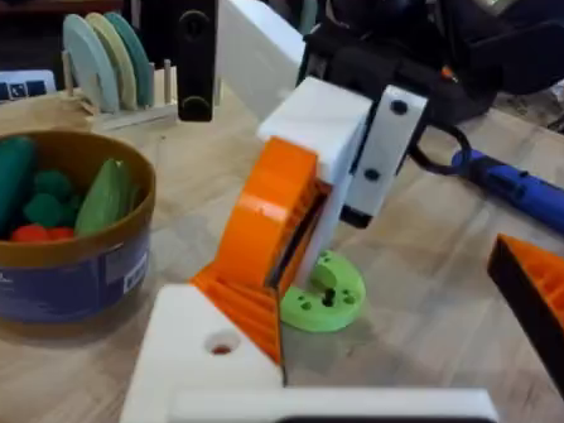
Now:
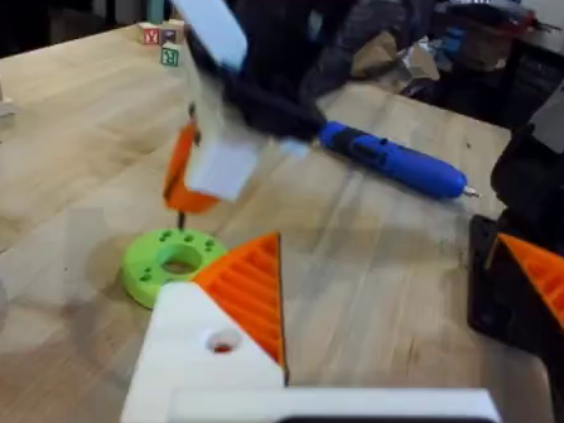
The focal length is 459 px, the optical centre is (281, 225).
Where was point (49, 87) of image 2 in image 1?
hidden
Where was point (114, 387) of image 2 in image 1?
hidden
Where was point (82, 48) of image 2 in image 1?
hidden
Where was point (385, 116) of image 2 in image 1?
[528, 149]
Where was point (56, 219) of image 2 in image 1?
[201, 208]
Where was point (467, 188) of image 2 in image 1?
out of view
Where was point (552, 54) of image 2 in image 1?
out of view
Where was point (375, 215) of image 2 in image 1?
hidden
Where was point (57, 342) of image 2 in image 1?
hidden
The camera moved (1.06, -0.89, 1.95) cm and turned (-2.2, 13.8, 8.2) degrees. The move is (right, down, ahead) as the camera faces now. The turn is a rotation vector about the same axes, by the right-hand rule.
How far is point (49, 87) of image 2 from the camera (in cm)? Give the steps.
Same point in image 1: hidden, so can't triangulate
Estimated depth ≈ 63.3 cm
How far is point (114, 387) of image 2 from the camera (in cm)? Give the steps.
Same point in image 1: hidden, so can't triangulate
Estimated depth ≈ 30.0 cm
